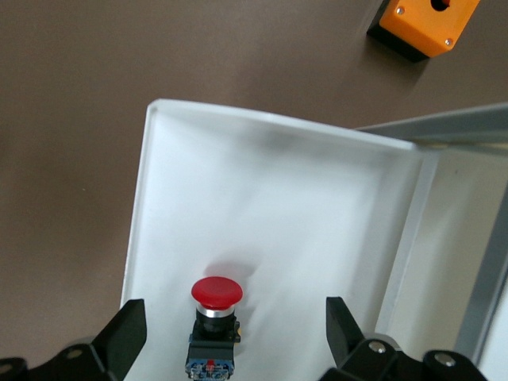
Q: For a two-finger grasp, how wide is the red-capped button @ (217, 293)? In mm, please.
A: I'd say 37 mm.
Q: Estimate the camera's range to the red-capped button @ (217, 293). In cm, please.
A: About 22.5 cm.
